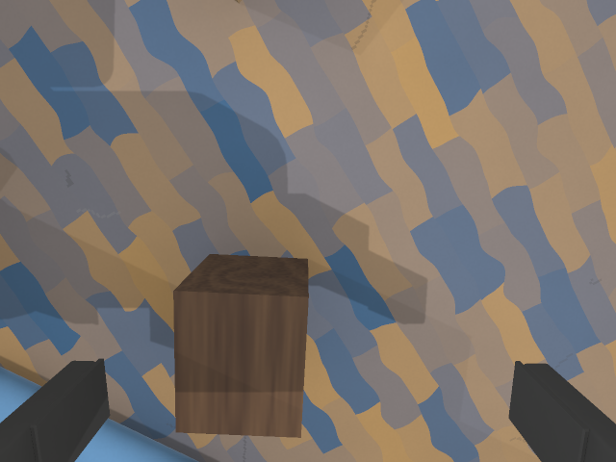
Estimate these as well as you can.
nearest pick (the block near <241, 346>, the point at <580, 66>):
The block near <241, 346>.
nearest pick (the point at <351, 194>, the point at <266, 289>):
The point at <266, 289>.
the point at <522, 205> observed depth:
11.8 centimetres.
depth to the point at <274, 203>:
11.8 centimetres.
